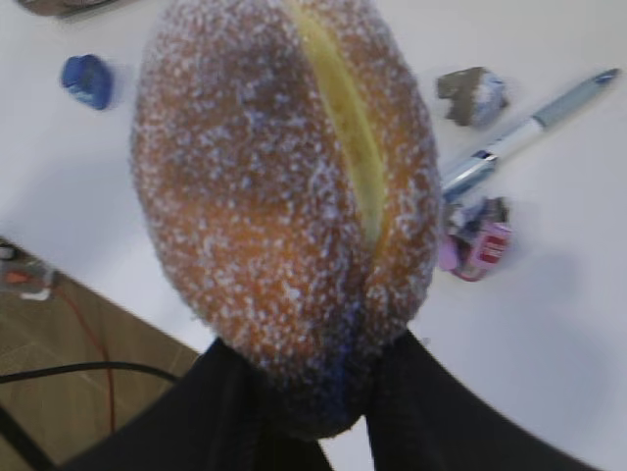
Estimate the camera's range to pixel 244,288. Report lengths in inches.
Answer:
3.2
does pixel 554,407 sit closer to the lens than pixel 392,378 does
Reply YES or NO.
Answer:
NO
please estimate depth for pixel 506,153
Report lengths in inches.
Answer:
11.1
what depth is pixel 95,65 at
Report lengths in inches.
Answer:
15.3
